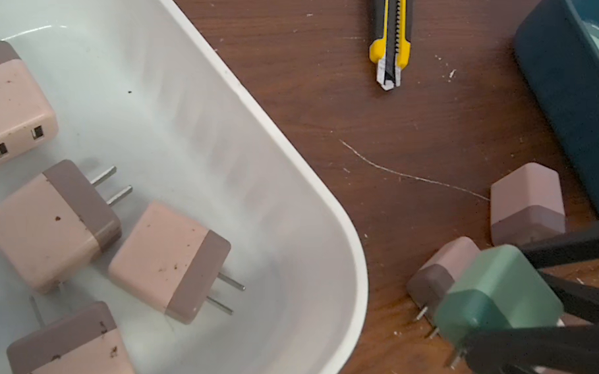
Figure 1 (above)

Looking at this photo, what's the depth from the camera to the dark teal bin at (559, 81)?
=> Looks like 35.6 centimeters.
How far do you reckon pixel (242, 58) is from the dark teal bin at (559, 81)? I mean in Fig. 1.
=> About 24.9 centimeters apart.
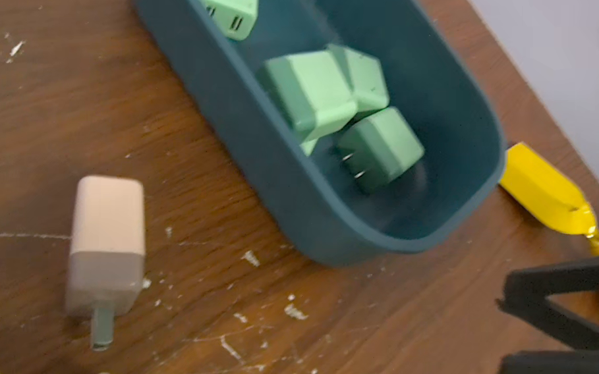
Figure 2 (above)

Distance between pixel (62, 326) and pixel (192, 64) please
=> ~13.4 centimeters
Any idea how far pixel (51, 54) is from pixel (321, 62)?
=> My estimate is 14.7 centimeters.
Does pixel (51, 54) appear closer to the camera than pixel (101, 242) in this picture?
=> no
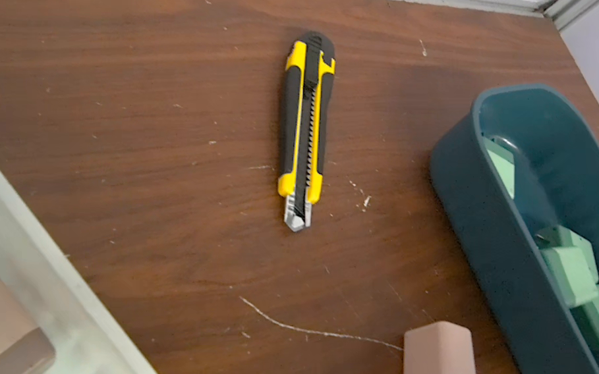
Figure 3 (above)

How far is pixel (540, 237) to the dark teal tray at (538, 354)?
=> Straight line: 12.0 centimeters.
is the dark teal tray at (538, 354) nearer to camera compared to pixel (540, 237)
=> yes
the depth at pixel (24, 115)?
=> Around 24.5 centimeters.
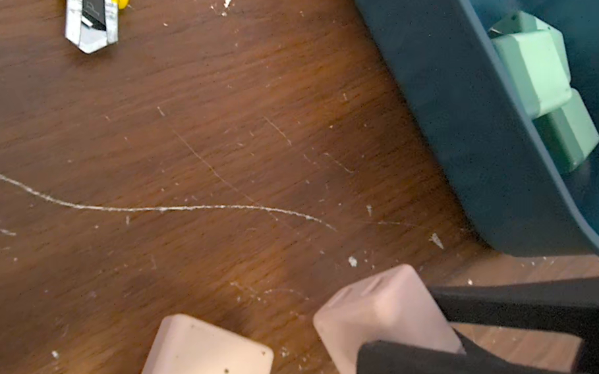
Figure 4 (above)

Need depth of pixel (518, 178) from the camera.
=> The camera is 21.2 centimeters from pixel (518, 178).
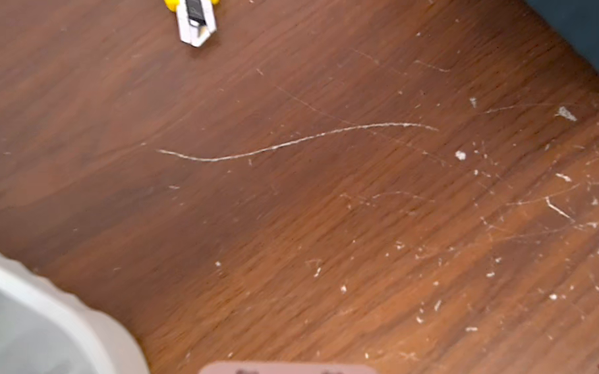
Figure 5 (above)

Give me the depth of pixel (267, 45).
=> About 23.5 centimeters.
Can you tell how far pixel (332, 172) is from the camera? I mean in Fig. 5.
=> 22.2 centimeters or so.
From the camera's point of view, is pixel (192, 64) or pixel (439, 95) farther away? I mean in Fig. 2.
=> Pixel (439, 95) is the farther one.
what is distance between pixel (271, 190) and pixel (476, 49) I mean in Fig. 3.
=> Straight line: 34.1 centimeters.
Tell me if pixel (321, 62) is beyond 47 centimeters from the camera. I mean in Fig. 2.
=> no
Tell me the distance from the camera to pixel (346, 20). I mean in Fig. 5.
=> Close to 23.8 centimeters.
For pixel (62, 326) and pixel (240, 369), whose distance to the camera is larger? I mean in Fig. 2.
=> The more distant is pixel (240, 369).
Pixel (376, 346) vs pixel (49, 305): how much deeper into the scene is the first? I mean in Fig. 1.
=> The gap is 5.3 centimeters.
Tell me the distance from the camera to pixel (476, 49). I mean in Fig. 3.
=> That's 51.6 centimeters.
